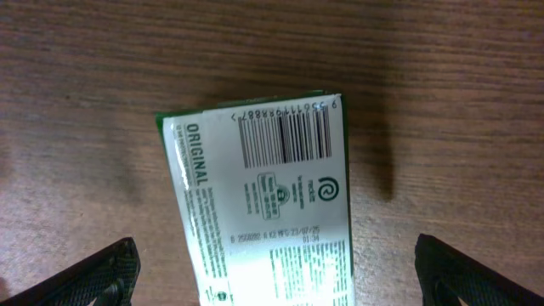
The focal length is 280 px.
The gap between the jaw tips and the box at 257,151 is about 4 centimetres.
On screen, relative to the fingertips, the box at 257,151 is higher.
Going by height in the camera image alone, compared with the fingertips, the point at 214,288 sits lower.
